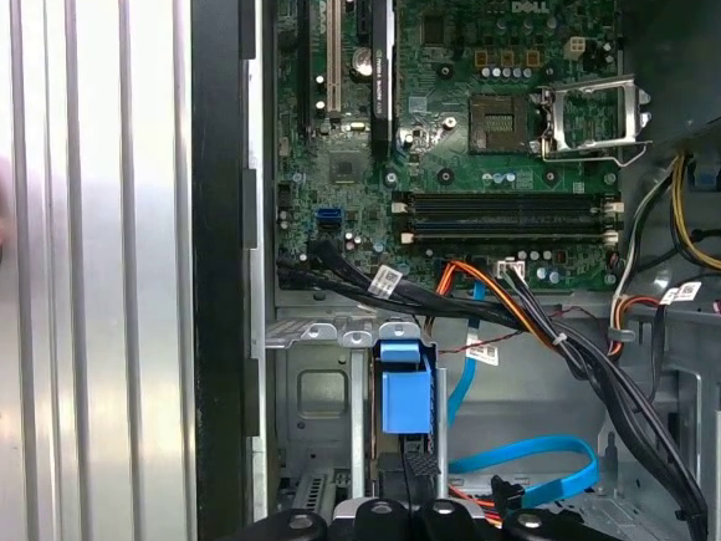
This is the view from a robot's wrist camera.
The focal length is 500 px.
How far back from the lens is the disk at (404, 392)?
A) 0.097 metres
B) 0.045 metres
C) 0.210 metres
C) 0.210 metres
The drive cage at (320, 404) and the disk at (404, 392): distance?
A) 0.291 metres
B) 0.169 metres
B) 0.169 metres
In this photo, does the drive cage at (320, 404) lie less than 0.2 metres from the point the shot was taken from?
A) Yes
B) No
B) No
